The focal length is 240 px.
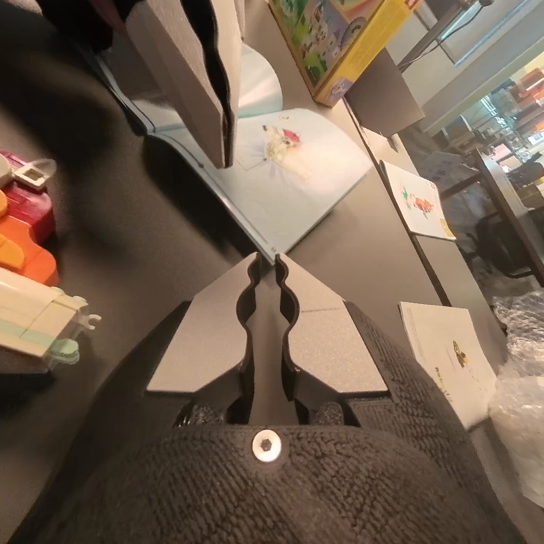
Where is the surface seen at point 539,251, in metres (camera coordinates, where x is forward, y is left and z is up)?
(1.591, -1.716, 0.127)

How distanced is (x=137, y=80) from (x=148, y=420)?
154 millimetres

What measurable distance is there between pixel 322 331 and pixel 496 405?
30.4cm

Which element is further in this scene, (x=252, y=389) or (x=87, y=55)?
(x=87, y=55)

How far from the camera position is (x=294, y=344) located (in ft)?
0.254

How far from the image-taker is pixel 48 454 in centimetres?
8.7

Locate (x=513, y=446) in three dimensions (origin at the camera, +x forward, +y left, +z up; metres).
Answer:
(0.239, -0.239, -0.173)

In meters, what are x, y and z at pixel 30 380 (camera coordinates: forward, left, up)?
(0.092, 0.094, -0.042)

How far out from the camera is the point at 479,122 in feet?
15.209

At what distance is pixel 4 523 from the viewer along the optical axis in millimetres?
76

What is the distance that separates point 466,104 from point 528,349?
542.3 cm

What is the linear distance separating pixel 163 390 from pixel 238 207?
12.8 centimetres

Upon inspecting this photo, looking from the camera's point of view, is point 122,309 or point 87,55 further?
point 87,55

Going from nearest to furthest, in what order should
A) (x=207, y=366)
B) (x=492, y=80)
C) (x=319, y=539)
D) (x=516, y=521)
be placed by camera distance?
(x=319, y=539) → (x=207, y=366) → (x=516, y=521) → (x=492, y=80)

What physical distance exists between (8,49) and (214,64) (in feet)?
0.404

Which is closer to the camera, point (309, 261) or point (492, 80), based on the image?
point (309, 261)

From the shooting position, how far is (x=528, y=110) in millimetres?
4365

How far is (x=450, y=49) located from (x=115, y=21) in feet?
17.508

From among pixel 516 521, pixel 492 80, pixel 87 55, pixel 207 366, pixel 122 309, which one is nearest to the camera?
pixel 207 366

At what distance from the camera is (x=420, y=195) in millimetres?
431

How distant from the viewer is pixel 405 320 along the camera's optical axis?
0.255 metres

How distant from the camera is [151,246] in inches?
5.48

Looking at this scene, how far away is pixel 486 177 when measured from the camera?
176.8 cm
